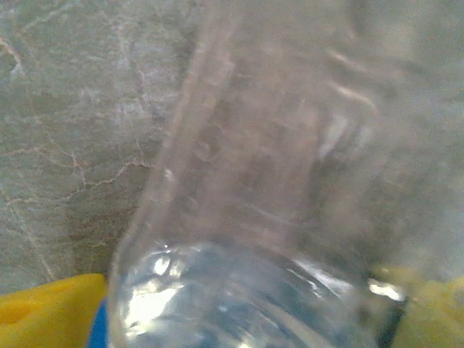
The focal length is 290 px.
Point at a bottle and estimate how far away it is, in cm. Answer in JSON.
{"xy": [307, 145], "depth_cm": 7.9}
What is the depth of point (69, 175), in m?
0.08
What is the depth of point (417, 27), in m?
0.07
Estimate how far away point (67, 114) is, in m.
0.08
